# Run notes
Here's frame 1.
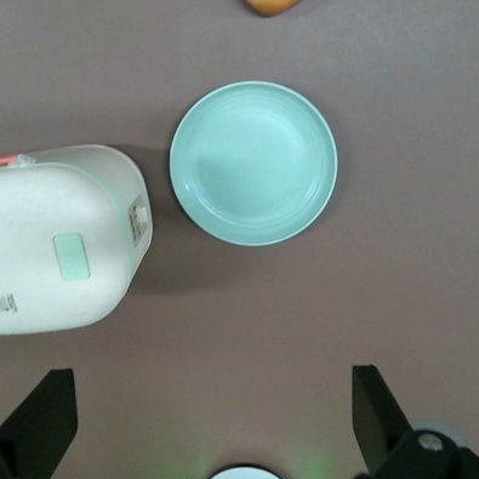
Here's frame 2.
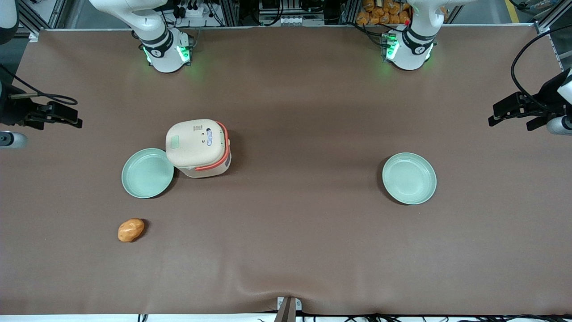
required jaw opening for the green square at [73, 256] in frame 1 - 1 inch.
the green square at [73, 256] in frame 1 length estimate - 2 inches.
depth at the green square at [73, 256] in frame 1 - 17 inches.
